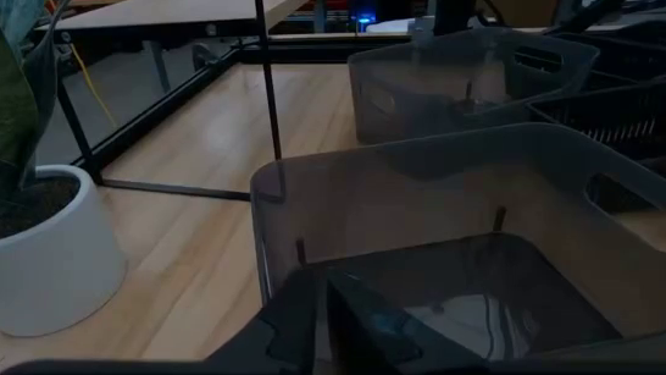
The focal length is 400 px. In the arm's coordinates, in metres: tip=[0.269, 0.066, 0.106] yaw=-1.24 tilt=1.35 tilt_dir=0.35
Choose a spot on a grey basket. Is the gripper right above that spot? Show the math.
Grey basket: at (448, 241)
Spot straight below the gripper: below the picture
Gap right in the picture ≈ 0.097 m
Gap up in the picture ≈ 0.155 m
Picture right, in the arm's axes = (cos(yaw), sin(yaw)) = (cos(-1.24), sin(-1.24)) = (0.325, -0.946)
Picture up, in the arm's axes = (-sin(yaw), cos(yaw)) = (0.946, 0.325)
Move = gap right * picture right + gap up * picture up = 0.097 * (0.325, -0.946) + 0.155 * (0.946, 0.325) = (0.178, -0.041) m
Target = tip + move = (0.269, 0.066) + (0.178, -0.041) = (0.447, 0.025) m
Distance to move = sqrt(0.178^2 + (-0.041)^2) = 0.183 m
Lined up (within 0.02 m)? 0.183 >= 0.02, so no
